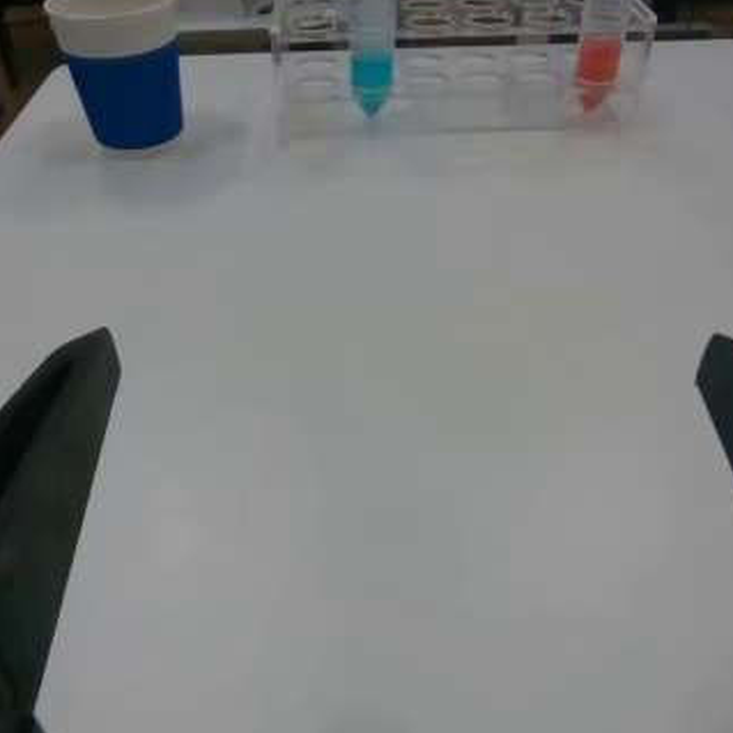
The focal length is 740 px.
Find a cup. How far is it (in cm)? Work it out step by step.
Position in the image: (116, 21)
Opposite edges: (68, 70), (179, 63)
Apparent size = sqrt((179 - 68)^2 + (70 - 63)^2) = 111 px
True size: about 6.5 cm
Depth = focal length * true size / apparent size = 740 * 6.5 / 111 = 43.3 cm
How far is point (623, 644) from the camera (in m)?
0.24
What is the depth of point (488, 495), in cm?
28.0
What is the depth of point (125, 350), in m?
0.35
